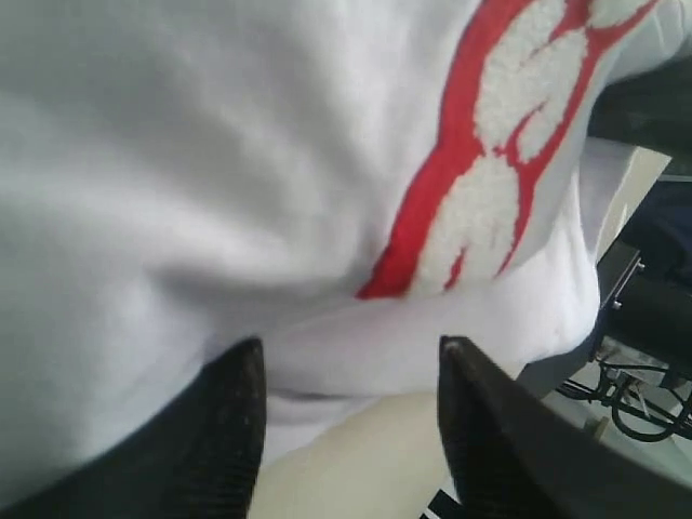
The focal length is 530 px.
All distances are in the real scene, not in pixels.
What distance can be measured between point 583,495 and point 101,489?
0.06m

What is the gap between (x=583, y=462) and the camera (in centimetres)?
7.0

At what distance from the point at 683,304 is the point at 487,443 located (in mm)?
507

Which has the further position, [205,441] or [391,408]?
[391,408]

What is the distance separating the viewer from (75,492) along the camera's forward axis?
64mm

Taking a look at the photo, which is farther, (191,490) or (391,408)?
(391,408)

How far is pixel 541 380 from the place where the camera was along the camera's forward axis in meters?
0.51

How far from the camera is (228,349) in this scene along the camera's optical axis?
110 mm

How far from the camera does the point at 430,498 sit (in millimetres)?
354

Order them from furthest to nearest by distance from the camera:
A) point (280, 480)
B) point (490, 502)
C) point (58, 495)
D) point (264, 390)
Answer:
point (280, 480) → point (264, 390) → point (490, 502) → point (58, 495)

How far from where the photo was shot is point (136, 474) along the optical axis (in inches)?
2.69

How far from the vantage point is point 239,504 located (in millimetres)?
101

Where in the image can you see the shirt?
(216, 161)

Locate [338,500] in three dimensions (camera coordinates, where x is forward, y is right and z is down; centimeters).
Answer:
(22.8, -0.2, 11.3)

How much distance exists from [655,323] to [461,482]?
1.575 feet

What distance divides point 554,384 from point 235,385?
1.732ft

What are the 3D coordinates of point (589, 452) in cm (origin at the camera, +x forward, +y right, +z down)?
(7.2, 3.3, 2.9)

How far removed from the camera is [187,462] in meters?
0.07
